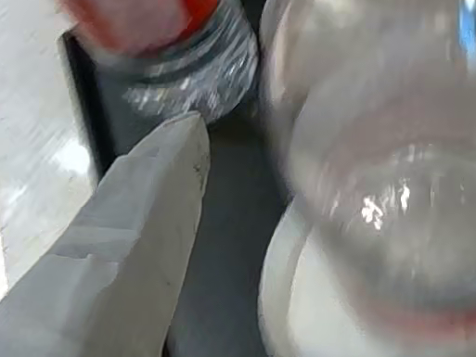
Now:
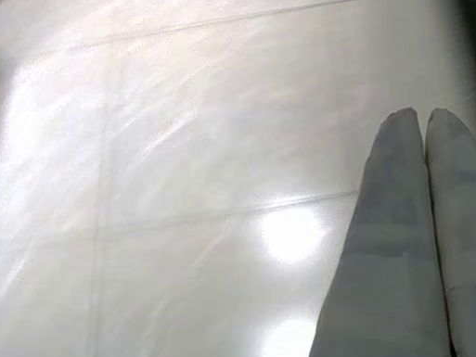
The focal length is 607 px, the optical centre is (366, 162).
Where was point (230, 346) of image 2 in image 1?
out of view
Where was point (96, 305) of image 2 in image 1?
out of view
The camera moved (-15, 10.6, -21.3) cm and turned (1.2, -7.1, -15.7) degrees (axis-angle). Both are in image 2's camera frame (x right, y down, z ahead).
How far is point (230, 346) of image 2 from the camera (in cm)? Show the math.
In image 1: out of view, so can't triangulate
Depth by eye ≈ 126.3 cm
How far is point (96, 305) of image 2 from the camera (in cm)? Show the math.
In image 1: out of view, so can't triangulate
Depth by eye ≈ 132.9 cm
